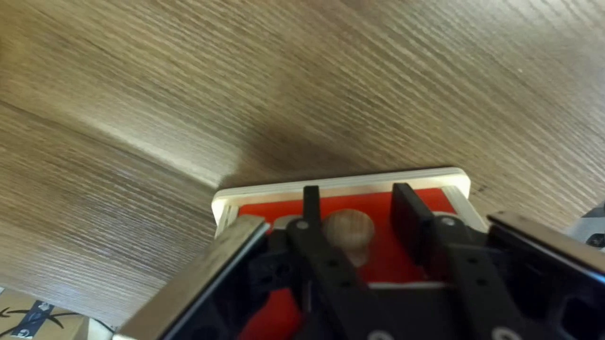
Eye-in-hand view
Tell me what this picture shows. A black gripper is positioned over a red object with a pale rim and a round wooden piece, on a brown wood-grain surface.
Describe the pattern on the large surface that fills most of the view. It has a brown wood-grain pattern with fine, roughly parallel streaks.
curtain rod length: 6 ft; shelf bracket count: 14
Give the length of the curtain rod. The curtain rod is 6 ft long.
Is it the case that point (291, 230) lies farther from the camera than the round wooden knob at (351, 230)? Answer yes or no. no
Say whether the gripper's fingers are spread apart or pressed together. The gripper's fingers are spread apart.
